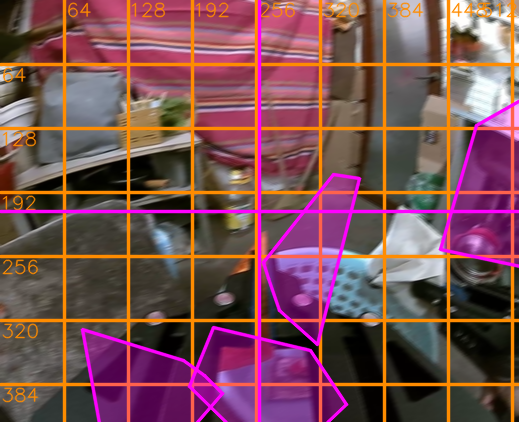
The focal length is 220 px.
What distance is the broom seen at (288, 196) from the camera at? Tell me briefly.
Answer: That's 135.1 cm.
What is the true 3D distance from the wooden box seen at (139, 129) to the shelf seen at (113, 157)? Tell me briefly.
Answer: Somewhere around 13.2 cm.
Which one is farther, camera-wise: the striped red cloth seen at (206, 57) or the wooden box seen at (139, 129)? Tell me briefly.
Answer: the striped red cloth
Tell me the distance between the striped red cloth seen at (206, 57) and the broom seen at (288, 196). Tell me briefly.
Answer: They're about 93.3 cm apart.
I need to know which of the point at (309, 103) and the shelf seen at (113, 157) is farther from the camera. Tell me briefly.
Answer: It would be the point at (309, 103).
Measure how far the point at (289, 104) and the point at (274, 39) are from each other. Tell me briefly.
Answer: approx 42.4 cm
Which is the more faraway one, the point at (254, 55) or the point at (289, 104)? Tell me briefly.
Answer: It would be the point at (289, 104).
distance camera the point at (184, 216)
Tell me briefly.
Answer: About 101.0 cm from the camera.
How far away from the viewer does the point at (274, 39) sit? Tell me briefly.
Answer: Its depth is about 97.8 cm.
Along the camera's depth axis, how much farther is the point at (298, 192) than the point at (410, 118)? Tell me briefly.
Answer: About 44.2 cm further away.
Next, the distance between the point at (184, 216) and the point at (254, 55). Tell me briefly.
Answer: Somewhere around 93.2 cm.
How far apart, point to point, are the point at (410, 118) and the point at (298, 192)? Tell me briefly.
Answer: 89.3 cm
